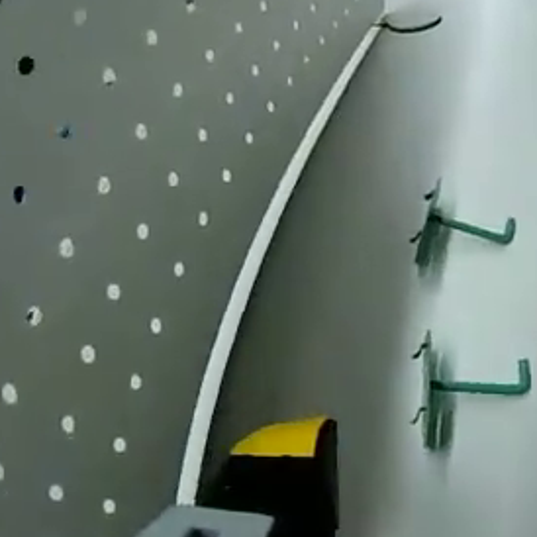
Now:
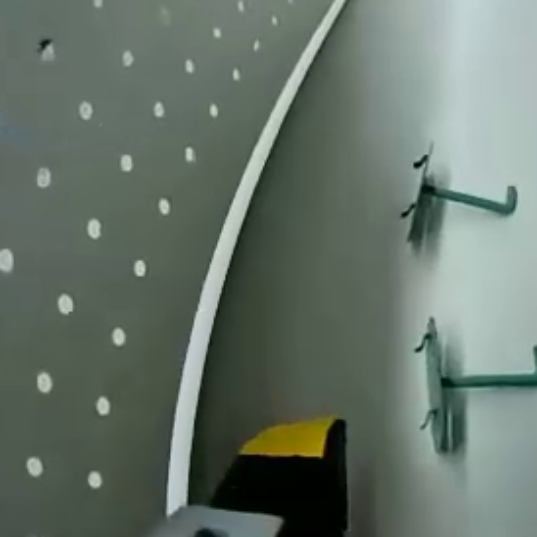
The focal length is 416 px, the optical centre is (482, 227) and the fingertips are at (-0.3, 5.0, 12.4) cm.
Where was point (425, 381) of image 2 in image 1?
[420, 385]
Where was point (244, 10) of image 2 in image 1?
[278, 49]
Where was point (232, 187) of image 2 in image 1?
[261, 208]
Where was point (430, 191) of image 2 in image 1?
[437, 220]
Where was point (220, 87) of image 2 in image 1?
[255, 117]
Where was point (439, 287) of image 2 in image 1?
[441, 306]
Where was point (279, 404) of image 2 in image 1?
[287, 407]
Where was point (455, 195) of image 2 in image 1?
[460, 224]
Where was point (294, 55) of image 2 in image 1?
[323, 91]
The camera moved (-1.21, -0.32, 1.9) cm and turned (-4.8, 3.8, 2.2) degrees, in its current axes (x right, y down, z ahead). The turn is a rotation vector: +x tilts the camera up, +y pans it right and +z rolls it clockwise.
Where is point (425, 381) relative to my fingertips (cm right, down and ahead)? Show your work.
Match in image 1: (420, 385)
Lens distortion: too large to triangulate
Estimated depth: about 13.9 cm
Right of the camera: about -2.0 cm
Down from the camera: about 5.5 cm
From the fingertips = (right, down, depth) - fingertips = (-2.0, 5.5, 13.9) - (-0.3, 5.0, 12.4) = (-1.7, 0.5, 1.5) cm
Would closing now pinch that exact spot? maybe
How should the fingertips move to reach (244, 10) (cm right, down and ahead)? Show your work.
Match in image 1: (278, 49)
Lens distortion: too large to triangulate
Estimated depth: about 16.0 cm
Right of the camera: about -11.8 cm
Down from the camera: about -10.7 cm
From the fingertips = (right, down, depth) - fingertips = (-11.8, -10.7, 16.0) - (-0.3, 5.0, 12.4) = (-11.5, -15.7, 3.6) cm
Would closing now pinch that exact spot? no
